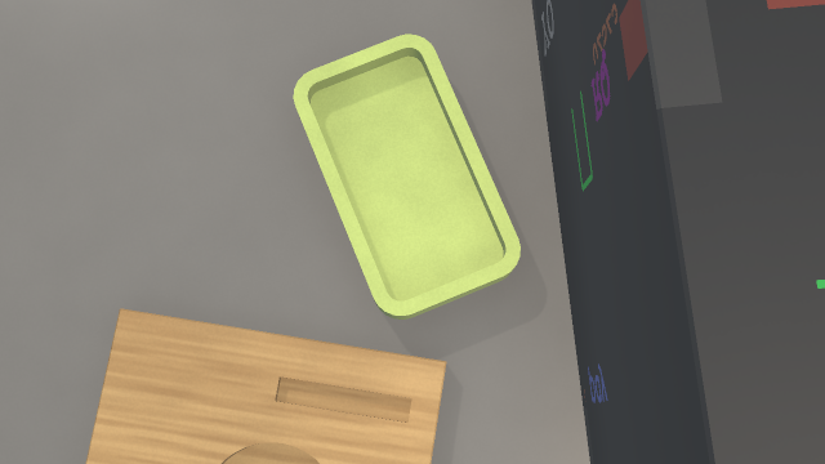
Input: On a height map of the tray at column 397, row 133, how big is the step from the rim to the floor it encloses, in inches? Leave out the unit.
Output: 0.3
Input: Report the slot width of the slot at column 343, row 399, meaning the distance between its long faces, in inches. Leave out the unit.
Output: 0.3
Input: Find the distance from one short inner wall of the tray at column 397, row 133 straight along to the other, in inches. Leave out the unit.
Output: 3.1
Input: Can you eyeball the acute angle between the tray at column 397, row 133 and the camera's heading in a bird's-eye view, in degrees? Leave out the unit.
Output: 21
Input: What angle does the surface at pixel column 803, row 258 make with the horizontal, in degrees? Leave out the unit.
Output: 0
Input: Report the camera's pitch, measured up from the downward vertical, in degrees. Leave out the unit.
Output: 11
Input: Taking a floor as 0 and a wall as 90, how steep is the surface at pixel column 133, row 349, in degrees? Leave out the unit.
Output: 0
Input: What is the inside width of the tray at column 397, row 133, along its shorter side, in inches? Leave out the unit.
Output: 1.6
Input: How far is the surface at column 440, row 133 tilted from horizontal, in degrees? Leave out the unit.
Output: 0
